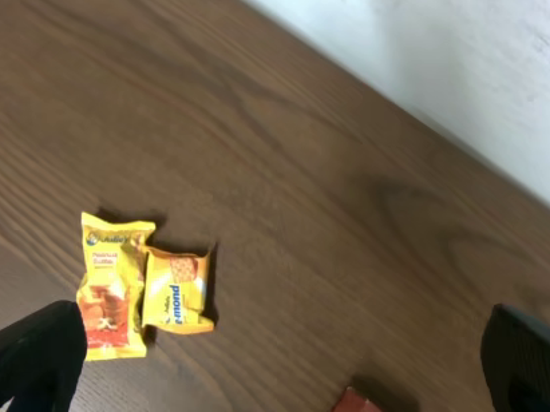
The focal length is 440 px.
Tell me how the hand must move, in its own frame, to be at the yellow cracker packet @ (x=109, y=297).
14.4 cm left, 18.4 cm down, 21.0 cm forward.
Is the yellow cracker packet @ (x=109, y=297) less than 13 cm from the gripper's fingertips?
No.
